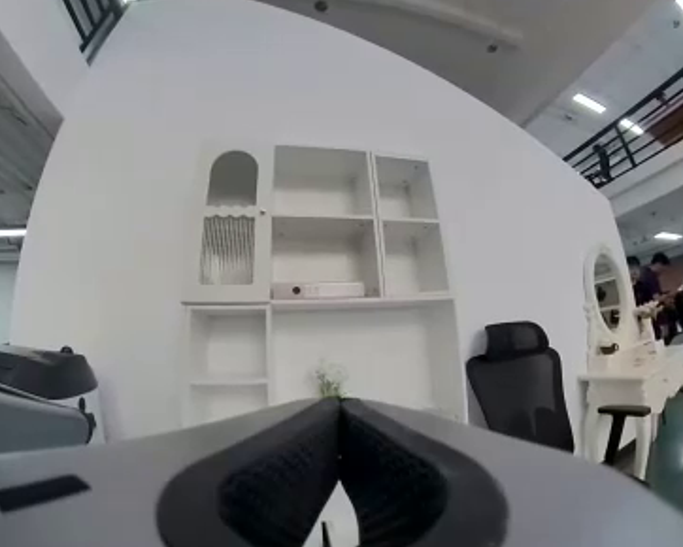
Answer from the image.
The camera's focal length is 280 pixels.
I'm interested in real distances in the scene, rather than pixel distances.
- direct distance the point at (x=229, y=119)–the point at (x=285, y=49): 71 cm
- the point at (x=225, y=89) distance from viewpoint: 134 cm
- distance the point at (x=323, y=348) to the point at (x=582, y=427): 169 cm
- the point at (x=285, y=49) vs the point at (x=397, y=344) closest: The point at (x=397, y=344)
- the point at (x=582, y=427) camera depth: 133 cm
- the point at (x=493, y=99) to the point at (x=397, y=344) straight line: 564 cm
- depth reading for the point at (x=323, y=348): 118 cm
